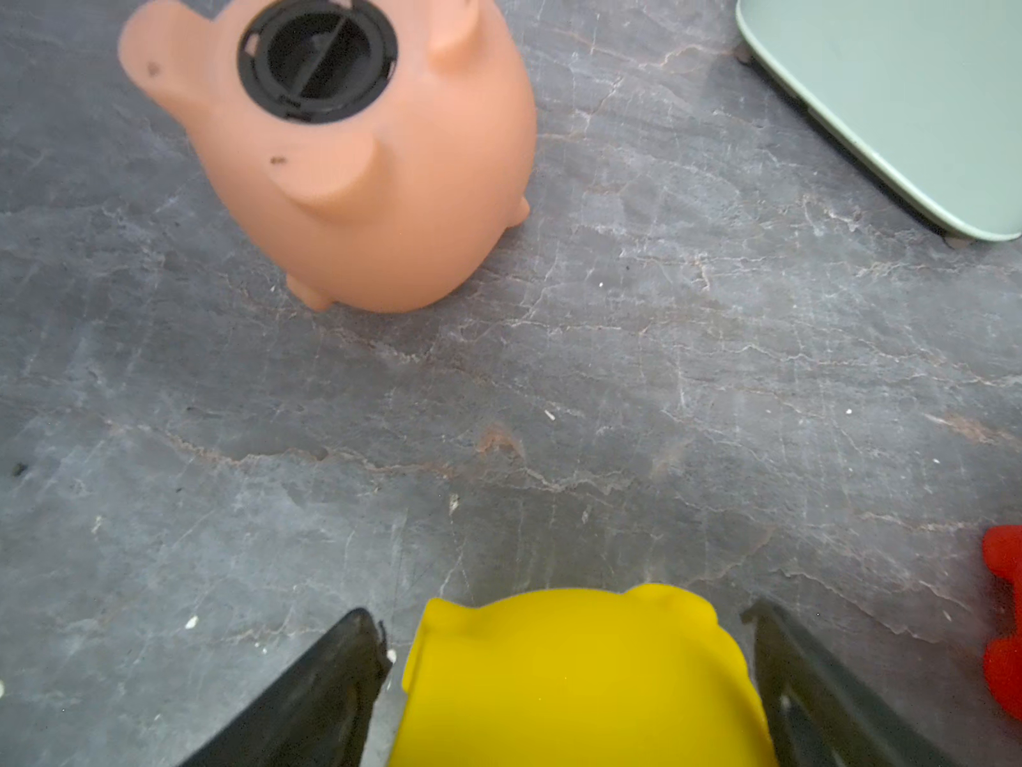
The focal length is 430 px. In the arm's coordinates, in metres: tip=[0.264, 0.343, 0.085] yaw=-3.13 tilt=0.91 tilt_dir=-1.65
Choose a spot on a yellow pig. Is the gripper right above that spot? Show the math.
Yellow pig: at (581, 684)
Spot straight below the gripper: (542, 615)
Offset right in the picture ≈ 0.002 m
Offset up in the picture ≈ -0.008 m
Picture right, in the arm's axes = (cos(yaw), sin(yaw)) = (cos(-3.13), sin(-3.13)) = (-1.000, -0.012)
Picture up, in the arm's axes = (-sin(yaw), cos(yaw)) = (0.012, -1.000)
Move = offset right × picture right + offset up × picture up = 0.002 × (-1.000, -0.012) + (-0.008) × (0.012, -1.000) = (-0.002, 0.008) m
Target = tip + move = (0.264, 0.343) + (-0.002, 0.008) = (0.262, 0.351) m
Length of the move = √((-0.002)² + 0.008²) = 0.008 m
Lined up (within 0.02 m)? 0.008 < 0.02, so yes
